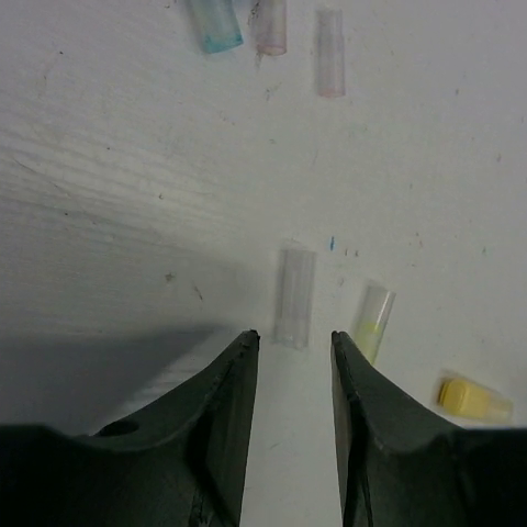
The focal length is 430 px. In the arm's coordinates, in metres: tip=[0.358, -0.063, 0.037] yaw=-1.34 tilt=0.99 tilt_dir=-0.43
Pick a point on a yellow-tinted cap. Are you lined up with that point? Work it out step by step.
Yellow-tinted cap: pixel (370, 322)
Where the gripper would land if lowered vertically: (253, 322)
Offset right in the image: about 0.074 m
Offset up in the image: about -0.013 m
Image right, in the arm's axes = (cos(yaw), sin(yaw)) = (cos(-1.34), sin(-1.34)) = (0.229, -0.973)
Image up, in the arm's axes = (-sin(yaw), cos(yaw)) = (0.973, 0.229)
Move = offset right * image right + offset up * image up = 0.074 * (0.229, -0.973) + (-0.013) * (0.973, 0.229) = (0.004, -0.075) m
Target = tip + move = (0.358, -0.063) + (0.004, -0.075) = (0.362, -0.138) m
Length of the move = sqrt(0.004^2 + (-0.075)^2) = 0.075 m
Lined up (within 0.02 m)? 0.075 >= 0.02, so no
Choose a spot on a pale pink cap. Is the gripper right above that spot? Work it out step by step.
Pale pink cap: pixel (331, 53)
Where the gripper would land if lowered vertically: (253, 322)
Offset right in the image: about 0.039 m
Offset up in the image: about 0.110 m
Image right, in the arm's axes = (cos(yaw), sin(yaw)) = (cos(-1.34), sin(-1.34)) = (0.229, -0.973)
Image up, in the arm's axes = (-sin(yaw), cos(yaw)) = (0.973, 0.229)
Move = offset right * image right + offset up * image up = 0.039 * (0.229, -0.973) + 0.110 * (0.973, 0.229) = (0.116, -0.013) m
Target = tip + move = (0.358, -0.063) + (0.116, -0.013) = (0.474, -0.076) m
Length of the move = sqrt(0.116^2 + (-0.013)^2) = 0.117 m
Lined up (within 0.02 m)? 0.117 >= 0.02, so no
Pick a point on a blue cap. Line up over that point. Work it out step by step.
Blue cap: pixel (216, 22)
Where the gripper would land if lowered vertically: (253, 322)
Offset right in the image: about -0.018 m
Offset up in the image: about 0.104 m
Image right, in the arm's axes = (cos(yaw), sin(yaw)) = (cos(-1.34), sin(-1.34)) = (0.229, -0.973)
Image up, in the arm's axes = (-sin(yaw), cos(yaw)) = (0.973, 0.229)
Move = offset right * image right + offset up * image up = -0.018 * (0.229, -0.973) + 0.104 * (0.973, 0.229) = (0.097, 0.041) m
Target = tip + move = (0.358, -0.063) + (0.097, 0.041) = (0.455, -0.022) m
Length of the move = sqrt(0.097^2 + 0.041^2) = 0.105 m
Lined up before the move (within 0.02 m)? 0.105 >= 0.02, so no
